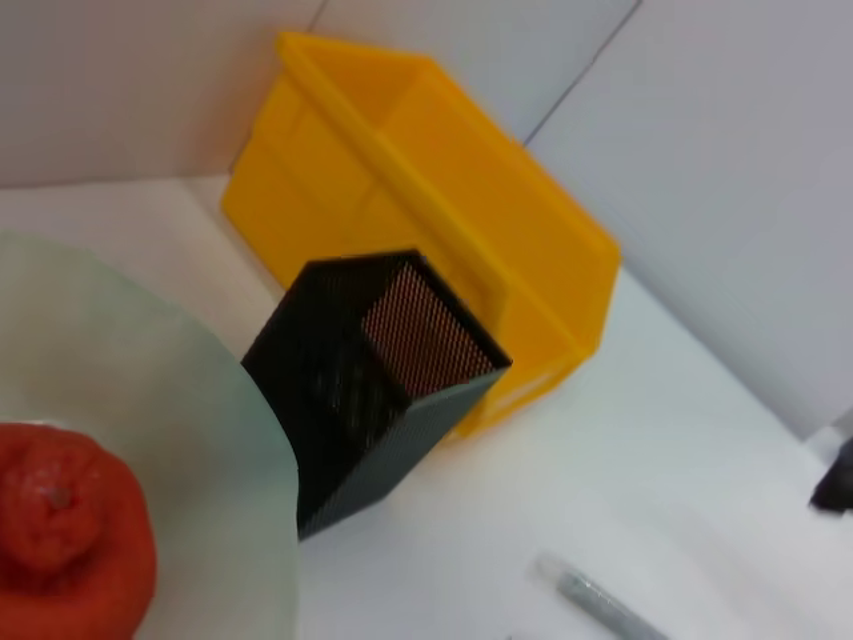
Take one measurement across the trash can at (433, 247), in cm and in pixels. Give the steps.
Actual size ≈ 24.1 cm
Edge pixels: (270, 89), (567, 377)
Apparent size = √((567 - 270)² + (377 - 89)²) = 414 px
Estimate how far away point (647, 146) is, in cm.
77.3
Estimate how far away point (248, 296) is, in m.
0.453
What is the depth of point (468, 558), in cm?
41.1
